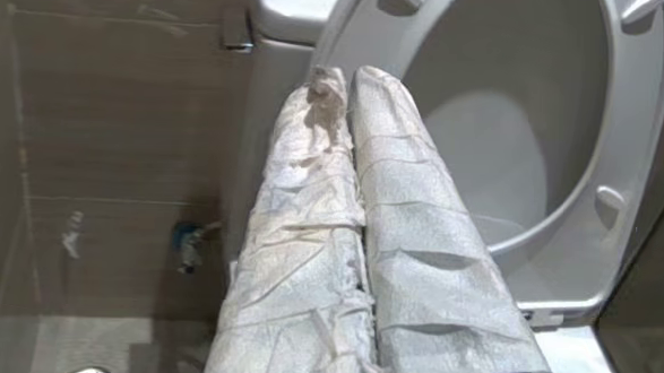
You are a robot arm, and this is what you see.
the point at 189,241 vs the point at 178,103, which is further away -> the point at 189,241
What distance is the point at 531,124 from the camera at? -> ~73.9 cm
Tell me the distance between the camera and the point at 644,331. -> ~144.7 cm
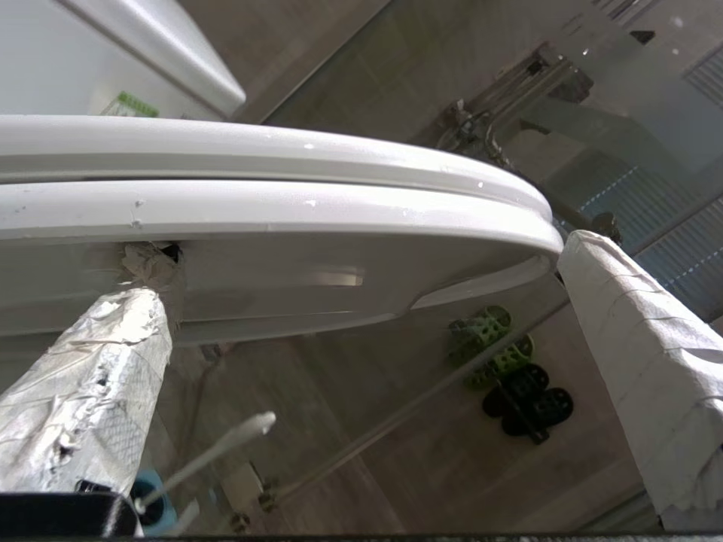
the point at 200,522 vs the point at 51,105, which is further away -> the point at 200,522
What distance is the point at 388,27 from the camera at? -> ~89.9 cm
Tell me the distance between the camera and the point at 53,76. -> ~34.0 cm
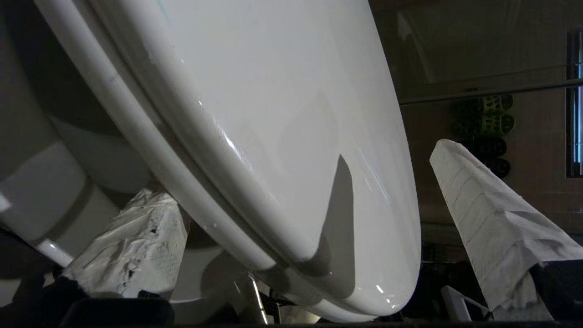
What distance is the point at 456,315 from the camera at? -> ~47.6 cm
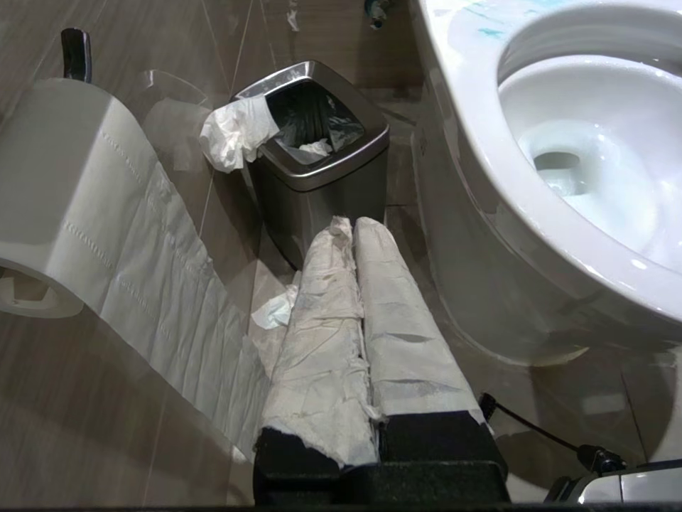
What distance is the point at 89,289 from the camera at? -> ~19.8 cm
